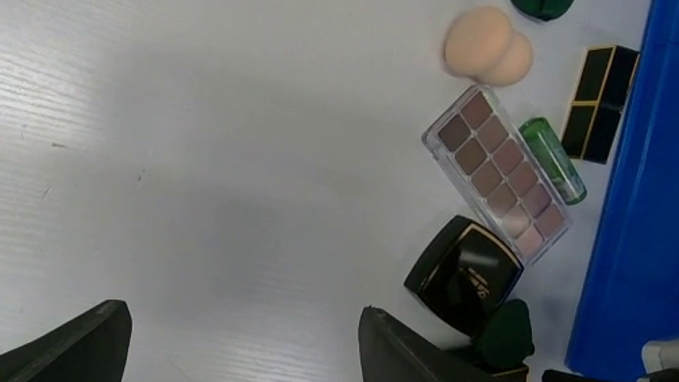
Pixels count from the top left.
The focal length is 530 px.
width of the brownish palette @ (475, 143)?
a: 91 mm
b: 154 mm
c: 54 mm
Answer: c
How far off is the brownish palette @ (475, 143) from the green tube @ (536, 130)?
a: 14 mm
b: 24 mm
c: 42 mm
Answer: c
